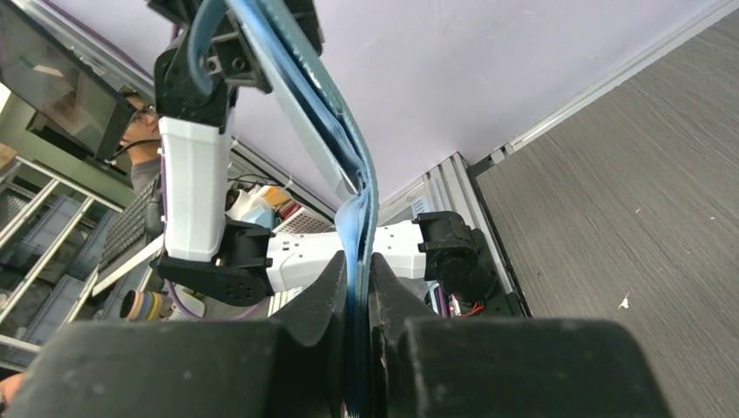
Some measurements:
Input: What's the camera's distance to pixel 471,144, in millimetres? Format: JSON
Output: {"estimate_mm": 756}
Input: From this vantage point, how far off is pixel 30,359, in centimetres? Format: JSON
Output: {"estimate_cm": 281.0}
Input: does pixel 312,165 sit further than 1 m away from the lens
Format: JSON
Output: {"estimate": false}
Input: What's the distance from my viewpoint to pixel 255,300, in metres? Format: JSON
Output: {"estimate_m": 0.459}
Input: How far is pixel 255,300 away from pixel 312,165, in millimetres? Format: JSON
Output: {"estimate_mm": 361}
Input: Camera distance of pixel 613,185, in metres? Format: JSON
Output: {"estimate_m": 0.495}
